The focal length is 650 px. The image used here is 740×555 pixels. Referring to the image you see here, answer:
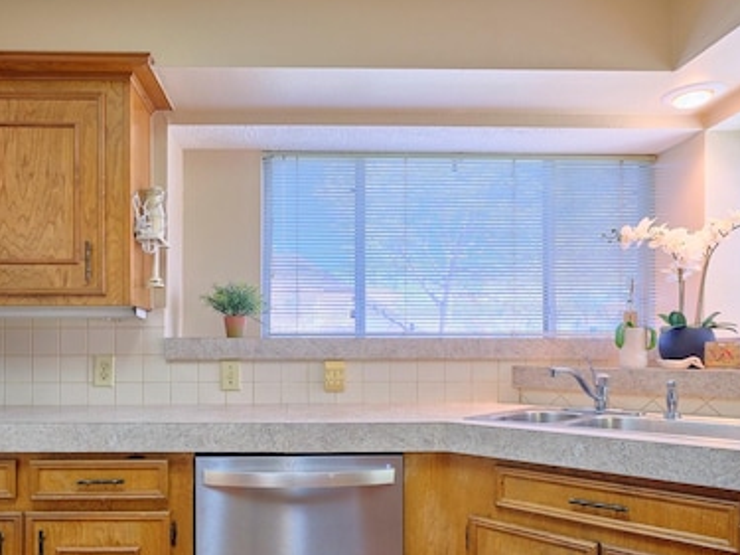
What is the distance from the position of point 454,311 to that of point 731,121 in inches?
47.0

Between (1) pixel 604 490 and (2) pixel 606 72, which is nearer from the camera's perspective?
(1) pixel 604 490

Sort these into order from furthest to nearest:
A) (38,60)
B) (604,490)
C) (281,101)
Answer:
1. (281,101)
2. (38,60)
3. (604,490)

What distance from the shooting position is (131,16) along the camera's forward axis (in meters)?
2.15

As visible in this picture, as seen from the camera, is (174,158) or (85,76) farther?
(174,158)

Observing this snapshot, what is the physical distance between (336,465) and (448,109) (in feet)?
4.72

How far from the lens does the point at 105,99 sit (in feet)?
6.81

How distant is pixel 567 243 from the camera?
2881mm

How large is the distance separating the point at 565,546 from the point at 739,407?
85 centimetres

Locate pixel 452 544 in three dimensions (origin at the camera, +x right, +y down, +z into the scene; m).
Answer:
(0.23, 0.76, 1.81)

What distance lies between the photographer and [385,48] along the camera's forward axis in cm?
223

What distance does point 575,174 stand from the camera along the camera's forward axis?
2.91 meters

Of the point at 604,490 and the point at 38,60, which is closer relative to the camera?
the point at 604,490

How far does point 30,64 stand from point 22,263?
0.62 meters

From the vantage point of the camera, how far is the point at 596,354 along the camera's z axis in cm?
254

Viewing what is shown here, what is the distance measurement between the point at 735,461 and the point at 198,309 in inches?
76.2

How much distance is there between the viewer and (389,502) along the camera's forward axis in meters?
1.79

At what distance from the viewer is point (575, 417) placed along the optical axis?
7.13 ft

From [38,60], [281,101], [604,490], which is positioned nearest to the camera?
[604,490]

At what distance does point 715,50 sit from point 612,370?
105 centimetres

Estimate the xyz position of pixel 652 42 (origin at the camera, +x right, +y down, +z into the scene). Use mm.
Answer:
(906, -750, 2317)

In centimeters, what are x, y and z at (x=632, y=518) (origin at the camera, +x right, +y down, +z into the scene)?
(60, 56, 152)

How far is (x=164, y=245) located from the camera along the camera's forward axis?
232 cm
